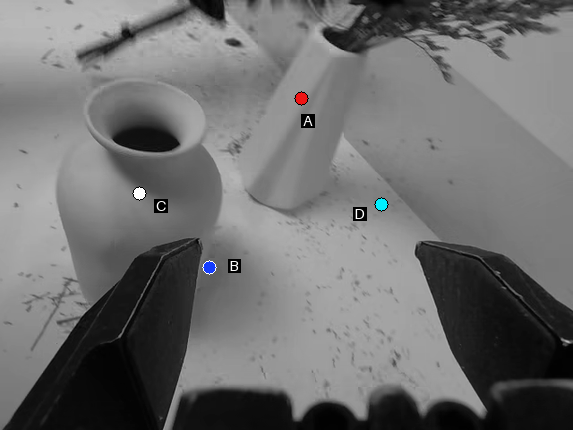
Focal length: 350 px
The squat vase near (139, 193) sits 13.9 cm from the camera.
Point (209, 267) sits 26.2 cm from the camera.
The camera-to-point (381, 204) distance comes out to 36.9 cm.
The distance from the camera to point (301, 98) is 24.2 cm.
